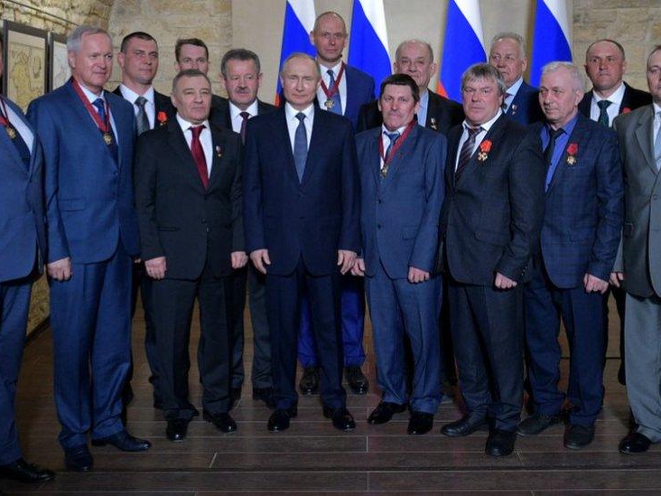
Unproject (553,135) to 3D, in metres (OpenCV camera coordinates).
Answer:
(0.90, -0.46, 3.84)

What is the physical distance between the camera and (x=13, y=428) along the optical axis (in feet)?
11.4

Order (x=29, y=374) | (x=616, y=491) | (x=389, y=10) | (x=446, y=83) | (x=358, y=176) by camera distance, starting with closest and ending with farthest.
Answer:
1. (x=616, y=491)
2. (x=358, y=176)
3. (x=29, y=374)
4. (x=446, y=83)
5. (x=389, y=10)

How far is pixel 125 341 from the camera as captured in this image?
12.7 feet

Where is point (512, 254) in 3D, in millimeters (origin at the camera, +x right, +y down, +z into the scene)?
(710, 25, 3703)

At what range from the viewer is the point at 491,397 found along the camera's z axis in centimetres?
411

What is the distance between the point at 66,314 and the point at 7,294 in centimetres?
35

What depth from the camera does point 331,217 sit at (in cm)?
400

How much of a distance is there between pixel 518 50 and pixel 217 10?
13.2ft

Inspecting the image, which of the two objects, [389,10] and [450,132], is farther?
[389,10]

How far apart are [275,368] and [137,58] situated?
5.19 ft

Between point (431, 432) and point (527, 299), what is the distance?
0.71 m

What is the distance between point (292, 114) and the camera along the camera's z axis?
13.1 feet

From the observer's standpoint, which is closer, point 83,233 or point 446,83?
point 83,233

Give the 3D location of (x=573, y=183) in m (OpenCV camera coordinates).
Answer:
(0.97, -0.25, 3.77)

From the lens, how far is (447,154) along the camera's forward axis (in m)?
3.96

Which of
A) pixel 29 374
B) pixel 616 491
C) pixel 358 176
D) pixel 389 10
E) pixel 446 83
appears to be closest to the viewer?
pixel 616 491

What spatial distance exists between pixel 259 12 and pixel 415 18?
1.32m

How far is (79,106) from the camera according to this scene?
362 centimetres

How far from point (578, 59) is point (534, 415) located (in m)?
4.76

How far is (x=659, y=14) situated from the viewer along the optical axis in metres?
8.01

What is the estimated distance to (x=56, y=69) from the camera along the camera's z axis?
6.16m
